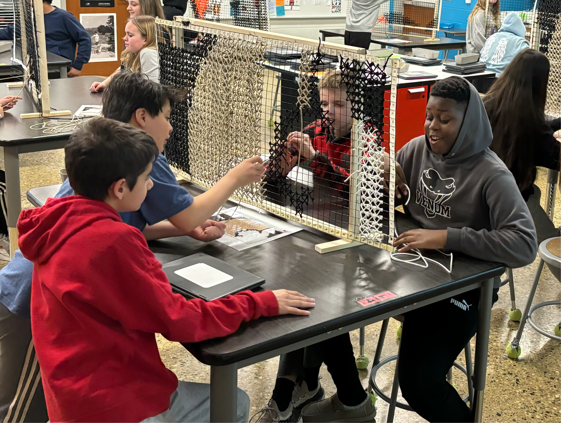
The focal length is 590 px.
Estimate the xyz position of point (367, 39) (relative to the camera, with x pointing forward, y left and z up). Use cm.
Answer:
(590, -86, 172)

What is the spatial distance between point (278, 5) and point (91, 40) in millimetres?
3064

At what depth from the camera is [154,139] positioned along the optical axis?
162 cm

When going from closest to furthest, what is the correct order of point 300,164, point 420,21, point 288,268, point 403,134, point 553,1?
point 288,268 → point 300,164 → point 553,1 → point 403,134 → point 420,21

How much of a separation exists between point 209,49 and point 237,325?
969 millimetres

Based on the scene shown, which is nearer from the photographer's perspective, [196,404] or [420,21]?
[196,404]

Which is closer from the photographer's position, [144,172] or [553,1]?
[144,172]

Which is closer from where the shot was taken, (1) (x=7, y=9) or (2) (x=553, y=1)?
(2) (x=553, y=1)

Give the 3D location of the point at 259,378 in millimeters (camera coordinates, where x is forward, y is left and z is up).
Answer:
(2182, 79, -618)

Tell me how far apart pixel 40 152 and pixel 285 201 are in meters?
3.55

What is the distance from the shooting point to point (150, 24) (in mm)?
3359

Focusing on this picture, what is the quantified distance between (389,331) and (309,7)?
22.7ft

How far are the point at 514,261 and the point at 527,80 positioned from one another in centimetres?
109

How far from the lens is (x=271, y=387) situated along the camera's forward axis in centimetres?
214

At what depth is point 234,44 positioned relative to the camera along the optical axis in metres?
1.76

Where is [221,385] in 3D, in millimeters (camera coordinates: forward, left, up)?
(1204, 120, -354)

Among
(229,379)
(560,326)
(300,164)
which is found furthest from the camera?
(560,326)

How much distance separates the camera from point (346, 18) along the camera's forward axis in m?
6.27

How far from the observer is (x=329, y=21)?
8.84 meters

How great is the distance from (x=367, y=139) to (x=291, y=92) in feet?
5.31

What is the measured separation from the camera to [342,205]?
175cm

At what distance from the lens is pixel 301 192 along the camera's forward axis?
1.86 metres

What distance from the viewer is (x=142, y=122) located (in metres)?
1.59
